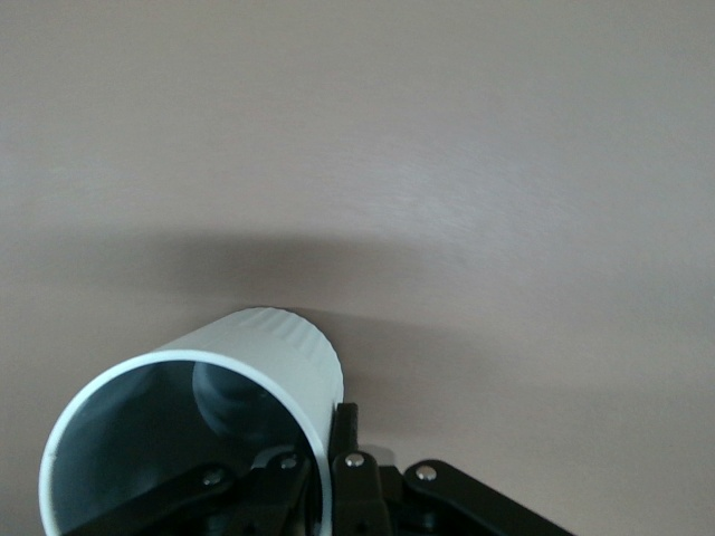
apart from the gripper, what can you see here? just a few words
a white cup-like cylinder, a plain greyish-beige surface

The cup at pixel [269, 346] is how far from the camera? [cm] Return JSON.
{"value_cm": 15.6}

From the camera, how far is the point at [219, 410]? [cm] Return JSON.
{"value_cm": 20.4}

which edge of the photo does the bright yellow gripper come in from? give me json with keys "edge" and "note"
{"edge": "bottom", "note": "the gripper is black, not bright yellow"}

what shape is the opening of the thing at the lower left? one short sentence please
the opening is round.

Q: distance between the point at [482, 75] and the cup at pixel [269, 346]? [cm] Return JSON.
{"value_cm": 15.6}

